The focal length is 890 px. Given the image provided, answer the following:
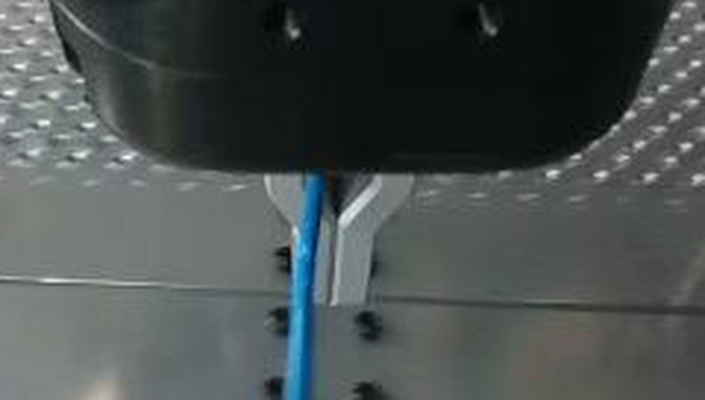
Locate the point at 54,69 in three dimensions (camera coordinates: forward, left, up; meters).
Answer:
(0.415, 0.141, 0.062)

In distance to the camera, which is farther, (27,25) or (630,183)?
(27,25)

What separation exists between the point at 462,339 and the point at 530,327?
1.01 inches

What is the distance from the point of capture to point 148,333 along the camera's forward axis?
1.015 feet

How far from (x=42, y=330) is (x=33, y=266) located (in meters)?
0.032

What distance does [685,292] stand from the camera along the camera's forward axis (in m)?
0.344

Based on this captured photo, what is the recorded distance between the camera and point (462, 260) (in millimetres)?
347

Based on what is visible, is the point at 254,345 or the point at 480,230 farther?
the point at 480,230

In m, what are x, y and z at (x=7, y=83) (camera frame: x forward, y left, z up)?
(0.403, 0.160, 0.054)

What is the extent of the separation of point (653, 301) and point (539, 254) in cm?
4.4

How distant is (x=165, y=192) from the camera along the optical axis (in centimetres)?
36.1

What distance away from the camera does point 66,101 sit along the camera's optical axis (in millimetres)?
397

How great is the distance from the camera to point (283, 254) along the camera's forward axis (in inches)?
13.25

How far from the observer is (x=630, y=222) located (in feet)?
1.211

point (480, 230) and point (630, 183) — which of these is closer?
point (480, 230)

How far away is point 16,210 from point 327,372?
0.144 meters

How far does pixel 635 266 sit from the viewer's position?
0.352 metres

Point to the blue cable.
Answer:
(304,377)
